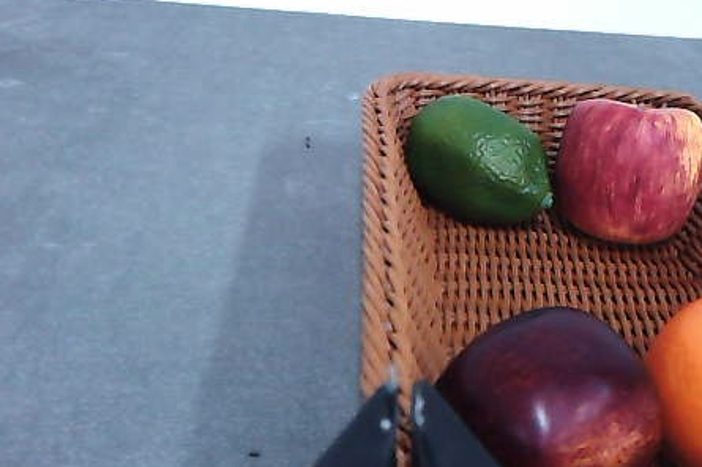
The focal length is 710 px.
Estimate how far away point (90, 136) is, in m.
0.443
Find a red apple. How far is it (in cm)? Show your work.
Position in the image: (631, 163)
Edge pixels: (620, 242), (637, 108)
Size in pixels = √((637 - 620)² + (242 - 108)²) = 135 px
Actual size ≈ 6.4 cm
Distance = focal length · actual size / size in pixels = 710 · 6.4 / 135 = 33.7 cm
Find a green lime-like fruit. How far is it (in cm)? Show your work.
Position in the image: (477, 161)
Edge pixels: (410, 130), (551, 200)
Size in pixels = √((551 - 410)² + (200 - 130)²) = 157 px
Actual size ≈ 8.0 cm
Distance = focal length · actual size / size in pixels = 710 · 8.0 / 157 = 36.2 cm
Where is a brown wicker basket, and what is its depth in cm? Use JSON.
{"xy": [442, 276], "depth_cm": 33.6}
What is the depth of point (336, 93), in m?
0.537
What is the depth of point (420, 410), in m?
0.113
